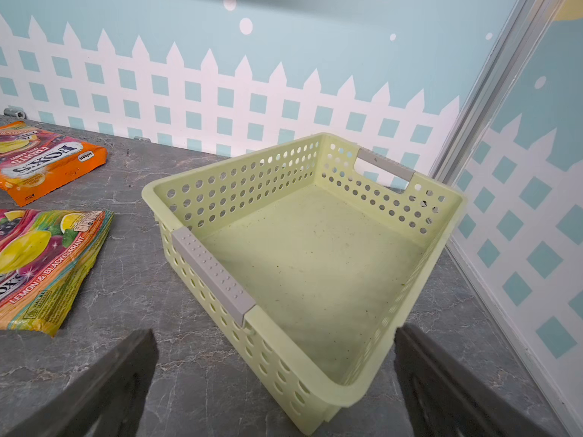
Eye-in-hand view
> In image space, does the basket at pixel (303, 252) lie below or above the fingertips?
Above.
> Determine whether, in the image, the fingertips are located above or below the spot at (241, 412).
Above.
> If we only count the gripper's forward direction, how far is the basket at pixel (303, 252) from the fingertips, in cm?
18.2cm.
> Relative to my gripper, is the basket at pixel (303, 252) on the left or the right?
Right.
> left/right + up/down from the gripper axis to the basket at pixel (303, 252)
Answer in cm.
Right 3.3cm / down 9.3cm.
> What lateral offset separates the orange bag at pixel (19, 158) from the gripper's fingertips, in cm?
Left 34.4cm.
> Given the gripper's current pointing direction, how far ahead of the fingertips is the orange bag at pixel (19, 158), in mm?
263mm.
